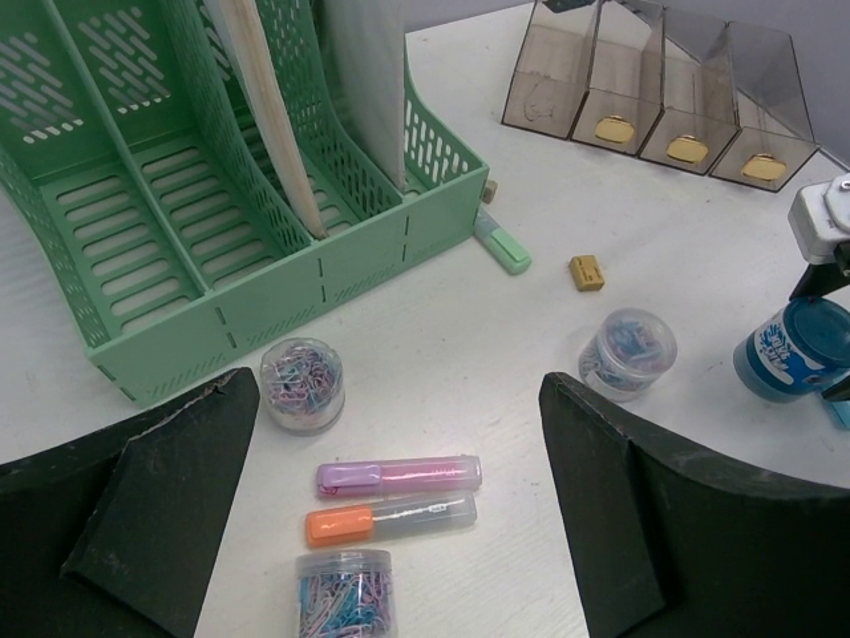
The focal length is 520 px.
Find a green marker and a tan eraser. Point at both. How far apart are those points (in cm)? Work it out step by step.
Green marker: pixel (502, 247), depth ≈ 48.2 cm
Tan eraser: pixel (586, 274), depth ≈ 47.7 cm
Offset in the image plane ≈ 8.0 cm
Depth offset = 48.2 − 47.7 = 0.5 cm
Distance = √(offset in the image plane² + depth offset²) = √(8.0² + 0.5²) = 8.0 cm
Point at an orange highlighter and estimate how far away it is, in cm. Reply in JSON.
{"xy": [393, 519], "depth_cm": 35.4}
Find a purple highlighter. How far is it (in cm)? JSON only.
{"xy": [399, 475], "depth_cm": 36.8}
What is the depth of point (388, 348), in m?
0.436
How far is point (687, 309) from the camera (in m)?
0.481
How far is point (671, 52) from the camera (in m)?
0.698
